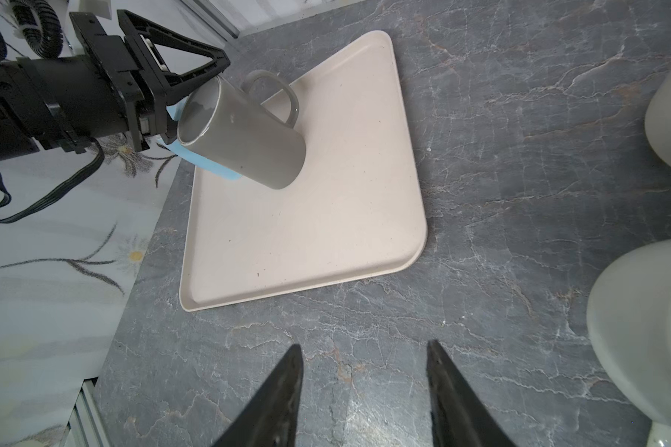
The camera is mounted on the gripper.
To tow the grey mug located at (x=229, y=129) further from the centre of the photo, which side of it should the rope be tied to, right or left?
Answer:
Left.
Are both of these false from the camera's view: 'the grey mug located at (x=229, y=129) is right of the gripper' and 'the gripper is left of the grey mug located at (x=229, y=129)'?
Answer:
Yes.
